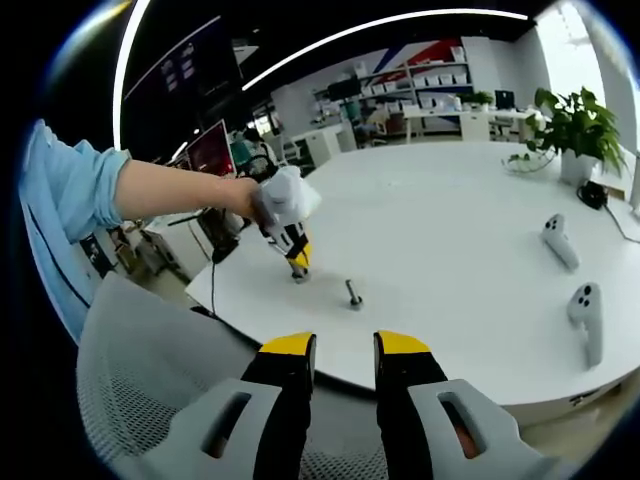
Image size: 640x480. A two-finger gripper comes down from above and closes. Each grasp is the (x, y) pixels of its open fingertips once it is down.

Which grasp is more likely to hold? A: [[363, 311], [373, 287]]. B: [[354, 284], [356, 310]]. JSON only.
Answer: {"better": "B", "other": "misses"}

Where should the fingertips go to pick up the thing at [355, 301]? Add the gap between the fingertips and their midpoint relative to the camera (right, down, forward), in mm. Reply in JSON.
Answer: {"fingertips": [[344, 301], [364, 293]], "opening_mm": 35, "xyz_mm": [30, 91, 330]}

